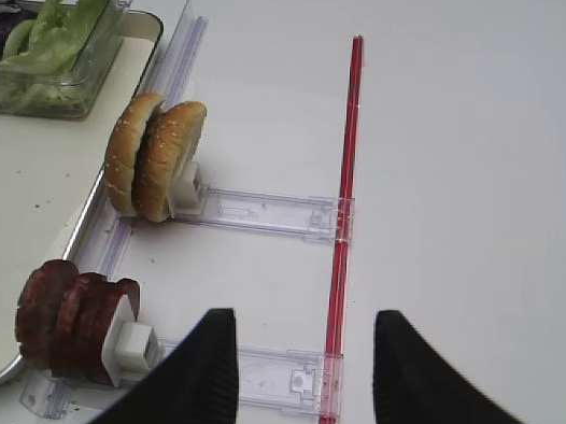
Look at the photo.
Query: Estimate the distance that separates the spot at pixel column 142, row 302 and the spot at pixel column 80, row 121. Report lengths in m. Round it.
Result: approx. 0.18 meters
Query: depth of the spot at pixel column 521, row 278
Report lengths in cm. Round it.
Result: approx. 37 centimeters
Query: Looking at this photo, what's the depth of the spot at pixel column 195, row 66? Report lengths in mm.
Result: approx. 504 millimeters
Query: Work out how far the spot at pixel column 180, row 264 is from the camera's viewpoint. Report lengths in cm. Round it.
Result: approx. 38 centimeters
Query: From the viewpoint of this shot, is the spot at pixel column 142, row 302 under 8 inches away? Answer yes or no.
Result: no
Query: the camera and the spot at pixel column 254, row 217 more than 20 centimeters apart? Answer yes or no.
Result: yes
